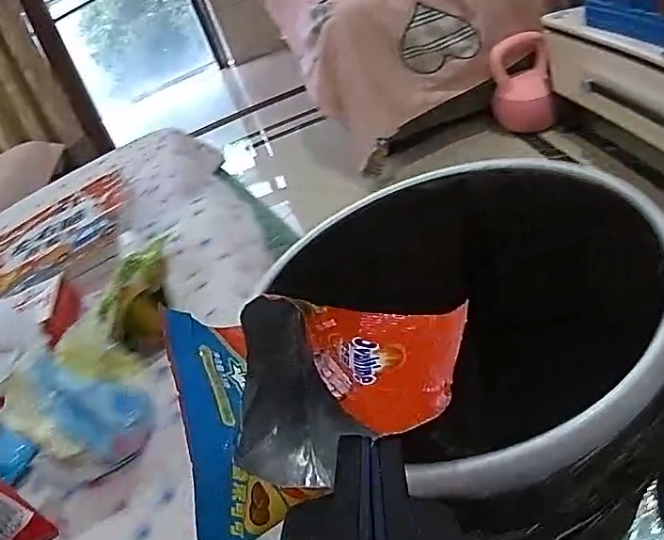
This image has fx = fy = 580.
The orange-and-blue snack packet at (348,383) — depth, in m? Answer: 0.139
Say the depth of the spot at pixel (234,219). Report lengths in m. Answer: 0.462
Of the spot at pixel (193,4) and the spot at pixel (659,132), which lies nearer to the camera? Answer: spot at pixel (659,132)
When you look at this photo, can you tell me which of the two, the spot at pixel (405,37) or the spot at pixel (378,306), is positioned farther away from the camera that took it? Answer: spot at pixel (405,37)
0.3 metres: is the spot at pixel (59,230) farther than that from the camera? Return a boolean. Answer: true
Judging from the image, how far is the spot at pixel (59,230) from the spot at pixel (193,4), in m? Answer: 3.429
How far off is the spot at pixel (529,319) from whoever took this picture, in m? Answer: 0.335
